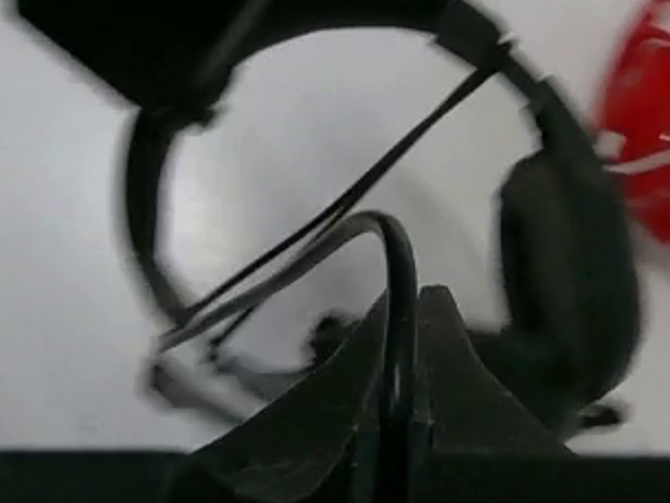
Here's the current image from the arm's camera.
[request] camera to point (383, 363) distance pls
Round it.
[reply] 0.10 m.
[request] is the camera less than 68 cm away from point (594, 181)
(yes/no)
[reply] Yes.
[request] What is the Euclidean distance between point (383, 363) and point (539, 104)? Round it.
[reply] 0.24 m.
